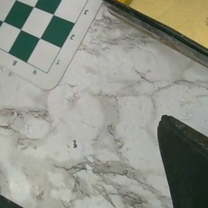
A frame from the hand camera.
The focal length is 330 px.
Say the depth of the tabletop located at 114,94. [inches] approx. 15.1 inches
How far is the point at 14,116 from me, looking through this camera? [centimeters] approx. 42.2 centimeters
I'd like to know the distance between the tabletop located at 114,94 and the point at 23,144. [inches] approx. 5.2 inches
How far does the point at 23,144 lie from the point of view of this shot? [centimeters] approx. 41.0 centimeters
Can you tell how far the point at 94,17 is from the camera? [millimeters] approx. 413 millimeters
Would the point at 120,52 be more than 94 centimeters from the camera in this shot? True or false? false
